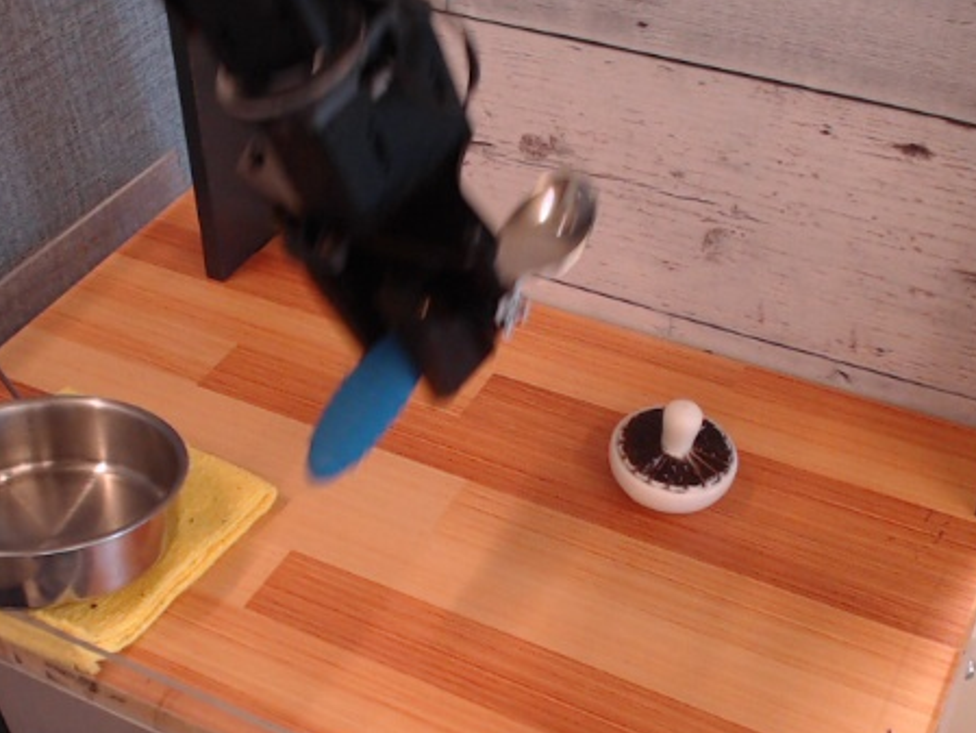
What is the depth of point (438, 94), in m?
0.355
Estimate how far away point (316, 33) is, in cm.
31.7
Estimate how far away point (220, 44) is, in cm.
31.9
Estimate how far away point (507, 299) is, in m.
0.355
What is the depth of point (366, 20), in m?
0.334
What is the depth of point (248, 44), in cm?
31.9
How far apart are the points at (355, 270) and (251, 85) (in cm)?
8.1
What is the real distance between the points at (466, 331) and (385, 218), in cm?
5.1
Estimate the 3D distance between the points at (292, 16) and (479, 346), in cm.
12.0
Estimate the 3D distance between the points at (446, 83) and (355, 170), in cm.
3.7
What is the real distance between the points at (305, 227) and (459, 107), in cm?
5.9
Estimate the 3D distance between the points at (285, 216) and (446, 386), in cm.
7.3
